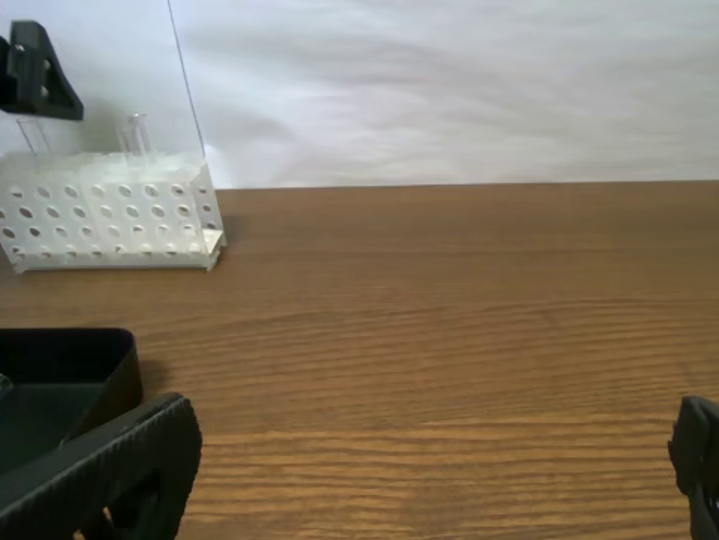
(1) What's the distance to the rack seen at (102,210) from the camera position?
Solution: 42.5 cm
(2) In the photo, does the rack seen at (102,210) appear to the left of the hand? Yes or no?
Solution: yes
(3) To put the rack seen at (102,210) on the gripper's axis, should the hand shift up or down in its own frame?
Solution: down
